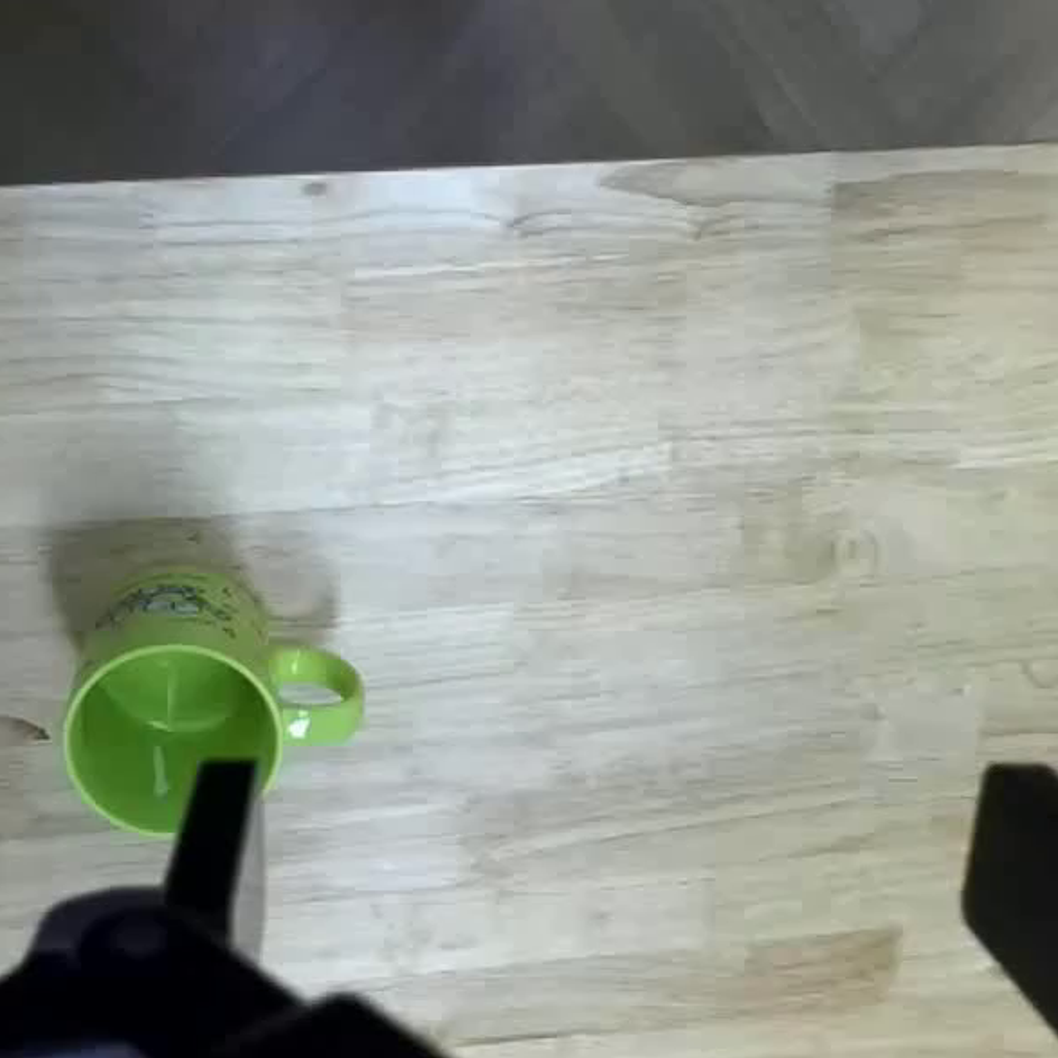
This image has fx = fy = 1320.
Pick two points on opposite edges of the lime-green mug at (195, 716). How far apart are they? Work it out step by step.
Real size ≈ 9.4 cm
Endpoints: (86, 633), (274, 776)
Size in the image = √((274 − 86)² + (776 − 633)²) = 236 px
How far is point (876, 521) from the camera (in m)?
0.616
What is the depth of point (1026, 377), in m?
0.597
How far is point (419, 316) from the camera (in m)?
0.554
